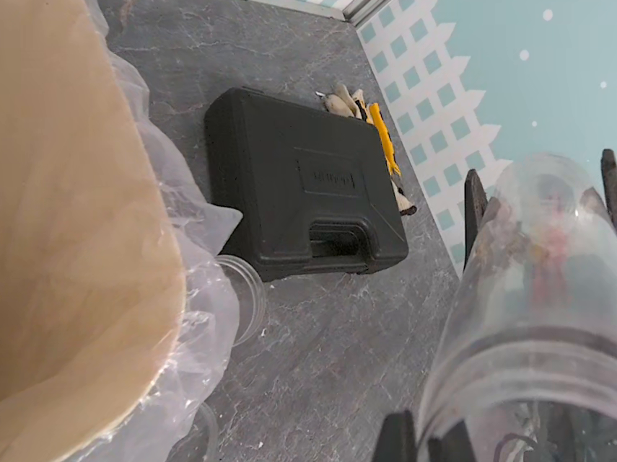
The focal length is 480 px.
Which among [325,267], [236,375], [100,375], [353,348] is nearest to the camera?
[100,375]

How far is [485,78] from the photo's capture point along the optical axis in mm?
726

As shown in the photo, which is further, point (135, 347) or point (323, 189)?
point (323, 189)

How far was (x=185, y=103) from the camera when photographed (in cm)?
56.6

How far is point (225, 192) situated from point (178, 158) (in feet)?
0.993

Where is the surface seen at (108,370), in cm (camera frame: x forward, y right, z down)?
(19.3, -6.5, 4.3)

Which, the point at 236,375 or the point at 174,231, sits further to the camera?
the point at 236,375

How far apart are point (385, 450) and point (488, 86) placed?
0.743 meters

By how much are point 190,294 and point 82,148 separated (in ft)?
0.251

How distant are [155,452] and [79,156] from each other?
0.373ft

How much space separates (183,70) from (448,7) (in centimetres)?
44.4

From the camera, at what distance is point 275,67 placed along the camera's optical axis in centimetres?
67.5

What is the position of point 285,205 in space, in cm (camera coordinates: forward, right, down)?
(51.6, -1.8, -2.7)

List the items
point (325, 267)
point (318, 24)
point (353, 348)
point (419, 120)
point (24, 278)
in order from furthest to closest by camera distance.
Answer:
point (419, 120), point (318, 24), point (353, 348), point (325, 267), point (24, 278)

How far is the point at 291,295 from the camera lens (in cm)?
57.0

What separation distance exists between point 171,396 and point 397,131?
69.2 centimetres

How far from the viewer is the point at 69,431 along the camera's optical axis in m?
0.170

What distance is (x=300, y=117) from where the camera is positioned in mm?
572

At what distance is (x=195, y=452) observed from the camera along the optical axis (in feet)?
1.509

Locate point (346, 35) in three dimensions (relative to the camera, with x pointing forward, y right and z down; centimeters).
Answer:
(80.8, 6.8, -31.6)

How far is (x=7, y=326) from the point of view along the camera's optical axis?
303 mm

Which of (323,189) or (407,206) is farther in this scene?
(407,206)

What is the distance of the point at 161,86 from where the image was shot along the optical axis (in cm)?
55.6
